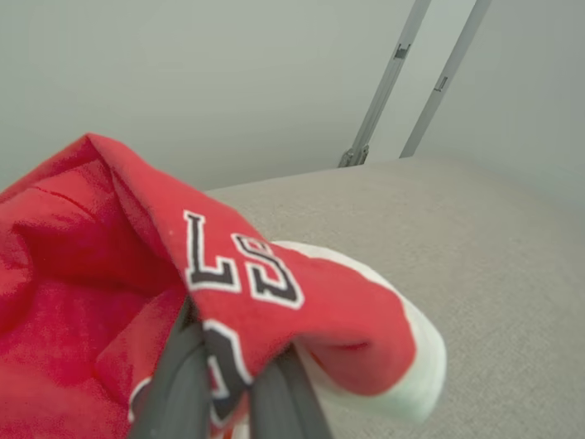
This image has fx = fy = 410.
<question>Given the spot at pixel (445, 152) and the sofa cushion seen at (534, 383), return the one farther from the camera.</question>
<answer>The spot at pixel (445, 152).</answer>
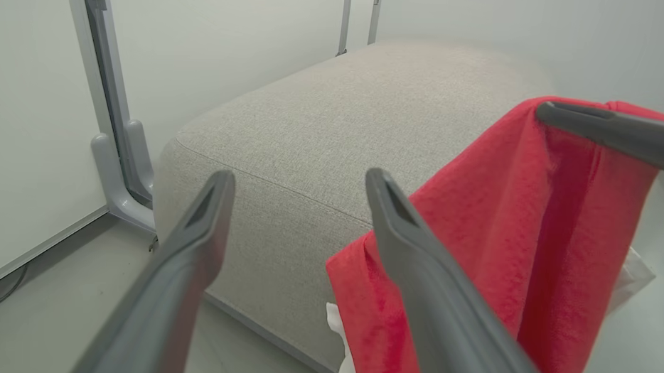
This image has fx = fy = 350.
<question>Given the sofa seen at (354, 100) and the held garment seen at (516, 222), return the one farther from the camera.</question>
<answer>The sofa.</answer>
